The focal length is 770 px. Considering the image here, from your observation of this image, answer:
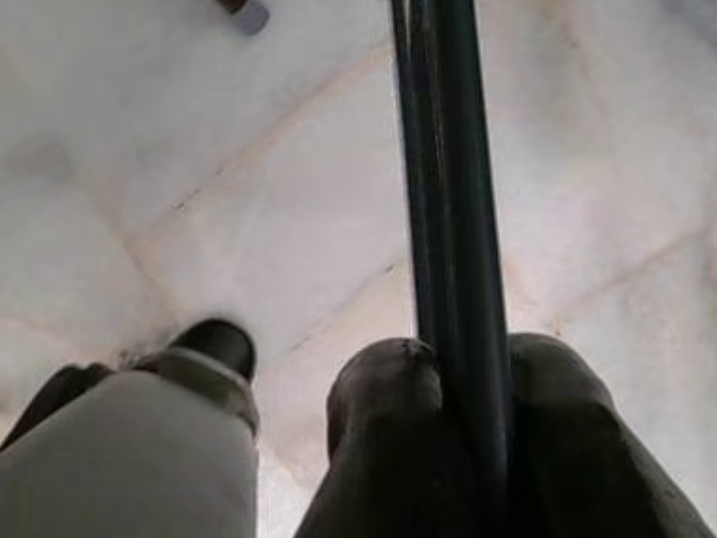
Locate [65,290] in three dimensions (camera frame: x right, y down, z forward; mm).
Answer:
(-235, 18, 603)

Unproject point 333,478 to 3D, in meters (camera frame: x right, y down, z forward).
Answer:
(-0.002, 0.019, 0.069)

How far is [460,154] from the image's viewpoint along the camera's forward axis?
8.1cm

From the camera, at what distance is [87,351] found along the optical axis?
0.60m

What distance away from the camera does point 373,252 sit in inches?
24.91

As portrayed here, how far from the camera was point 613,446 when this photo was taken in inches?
2.65

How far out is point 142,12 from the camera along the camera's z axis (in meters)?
0.61

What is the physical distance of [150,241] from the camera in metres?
0.61

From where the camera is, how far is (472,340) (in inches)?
2.93

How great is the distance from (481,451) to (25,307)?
599 mm

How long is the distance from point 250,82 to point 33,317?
0.841 ft

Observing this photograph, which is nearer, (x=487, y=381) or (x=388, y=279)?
(x=487, y=381)

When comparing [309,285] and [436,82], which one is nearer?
[436,82]

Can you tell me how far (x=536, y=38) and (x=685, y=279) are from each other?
0.800 ft

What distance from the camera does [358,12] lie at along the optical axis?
631 millimetres

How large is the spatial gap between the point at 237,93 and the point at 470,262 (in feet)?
1.87

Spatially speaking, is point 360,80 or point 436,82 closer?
point 436,82

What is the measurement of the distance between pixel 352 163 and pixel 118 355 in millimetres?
246

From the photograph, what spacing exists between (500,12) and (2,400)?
1.694ft

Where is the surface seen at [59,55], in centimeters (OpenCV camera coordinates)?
(-23.4, -16.6, 60.1)

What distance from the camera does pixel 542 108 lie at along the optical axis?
0.66 meters
